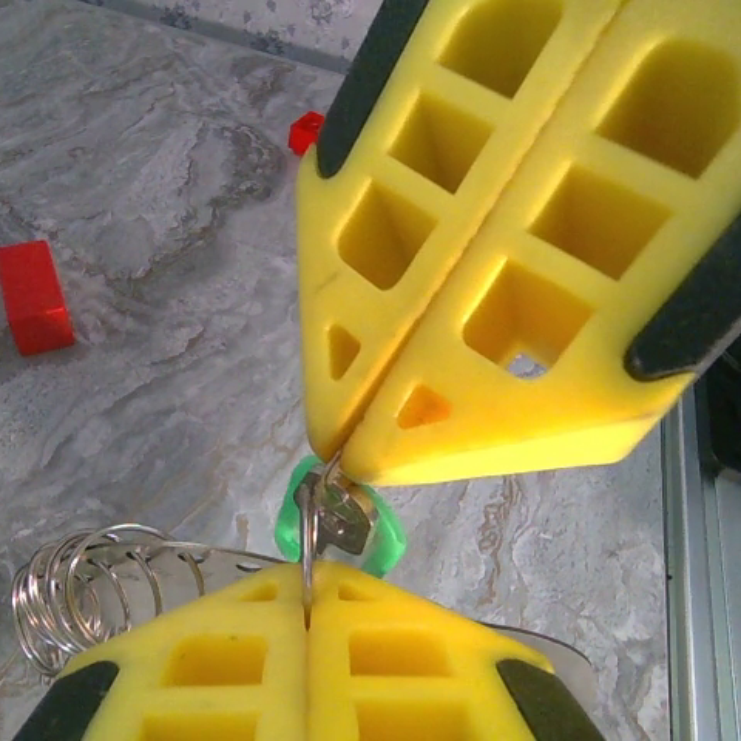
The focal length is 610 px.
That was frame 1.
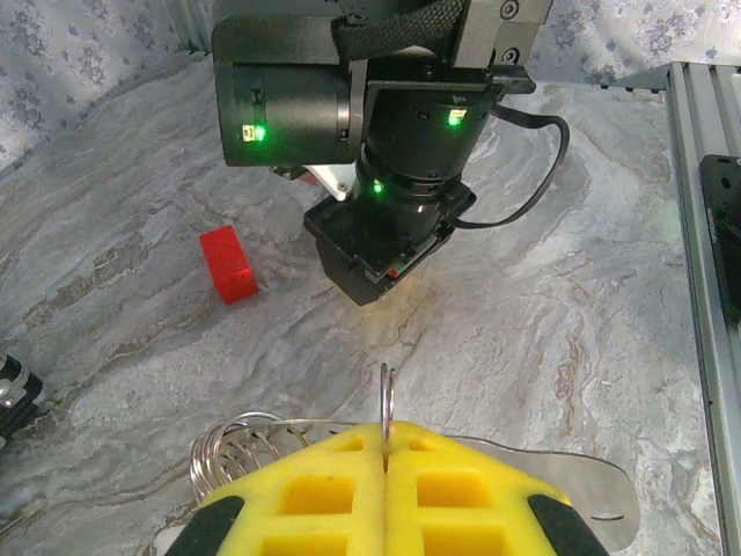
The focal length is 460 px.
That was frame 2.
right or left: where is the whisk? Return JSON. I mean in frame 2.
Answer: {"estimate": "right"}
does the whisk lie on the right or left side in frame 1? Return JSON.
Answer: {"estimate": "left"}
